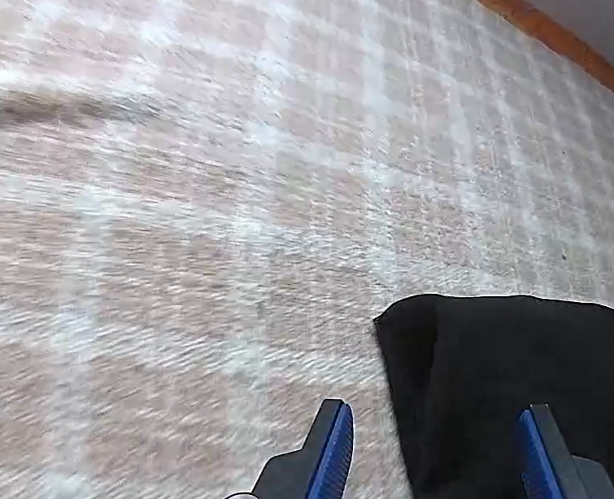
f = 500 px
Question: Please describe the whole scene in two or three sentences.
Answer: A soft-looking fabric with a pale beige and white checked pattern covers most of the view, with a brownish-orange edge visible at the top right. A piece of black cloth lies on it at the lower right. Two dark gripper fingers with blue inner pads extend into the view from the bottom.

Question: distance from camera to point column 17, row 262? I need it in centimeters.
Answer: 11.5 cm

Question: Point column 446, row 124 — depth? I need it in centimeters.
Answer: 22.1 cm

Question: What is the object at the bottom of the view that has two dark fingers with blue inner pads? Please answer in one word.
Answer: Gripper

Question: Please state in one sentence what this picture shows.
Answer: The picture shows a gripper with blue-padded fingers near a black piece of cloth lying on a beige and white checked fabric surface.

Question: which is nearer, point column 109, row 195 or point column 596, row 133
Answer: point column 109, row 195

Question: Tell me the distance from the viewpoint to the checked beige blanket at column 97, row 165. I need it in centimeters.
Answer: 13.7 cm

